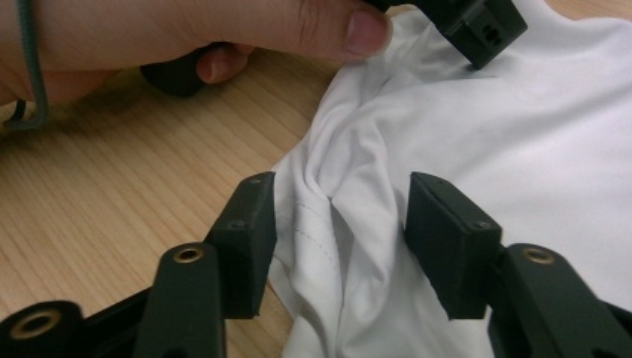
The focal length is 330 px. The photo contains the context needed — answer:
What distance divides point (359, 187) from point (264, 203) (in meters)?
0.03

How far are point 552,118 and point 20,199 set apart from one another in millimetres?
206

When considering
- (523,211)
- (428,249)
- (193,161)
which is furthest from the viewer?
(193,161)

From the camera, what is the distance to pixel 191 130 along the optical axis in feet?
0.44

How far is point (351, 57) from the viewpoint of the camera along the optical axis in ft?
0.37

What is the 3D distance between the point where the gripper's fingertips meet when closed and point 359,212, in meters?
0.02

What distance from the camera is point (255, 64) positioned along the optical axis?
6.08 inches

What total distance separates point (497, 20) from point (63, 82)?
0.15m

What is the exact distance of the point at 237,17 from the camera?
0.323ft

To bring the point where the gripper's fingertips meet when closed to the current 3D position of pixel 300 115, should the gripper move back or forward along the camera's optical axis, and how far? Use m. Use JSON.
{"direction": "forward", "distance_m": 0.025}

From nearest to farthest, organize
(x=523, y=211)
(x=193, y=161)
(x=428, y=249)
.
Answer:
(x=428, y=249)
(x=523, y=211)
(x=193, y=161)

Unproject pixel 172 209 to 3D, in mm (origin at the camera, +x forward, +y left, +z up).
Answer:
(114, 50, -11)

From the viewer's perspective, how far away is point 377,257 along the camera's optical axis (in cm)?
8.5

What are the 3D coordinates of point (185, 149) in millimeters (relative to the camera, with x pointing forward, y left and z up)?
(128, 51, 11)

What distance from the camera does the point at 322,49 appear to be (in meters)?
0.11

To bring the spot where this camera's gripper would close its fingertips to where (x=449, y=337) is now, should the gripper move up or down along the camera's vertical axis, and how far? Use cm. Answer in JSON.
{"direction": "down", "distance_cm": 3.3}

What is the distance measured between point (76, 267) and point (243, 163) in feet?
0.21

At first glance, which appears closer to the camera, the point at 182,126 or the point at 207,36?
the point at 207,36

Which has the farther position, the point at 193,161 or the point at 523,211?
the point at 193,161

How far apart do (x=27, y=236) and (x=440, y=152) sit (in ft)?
0.47

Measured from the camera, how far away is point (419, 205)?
0.277ft

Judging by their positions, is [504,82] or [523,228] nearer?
[523,228]

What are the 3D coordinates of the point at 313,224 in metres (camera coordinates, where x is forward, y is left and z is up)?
(0.091, 0.000, -0.013)

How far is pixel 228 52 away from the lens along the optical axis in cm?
13.7

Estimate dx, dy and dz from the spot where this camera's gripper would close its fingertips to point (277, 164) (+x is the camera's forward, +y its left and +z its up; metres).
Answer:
(0.009, 0.023, 0.012)

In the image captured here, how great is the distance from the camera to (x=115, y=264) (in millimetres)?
103

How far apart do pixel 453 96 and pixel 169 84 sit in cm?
11.5
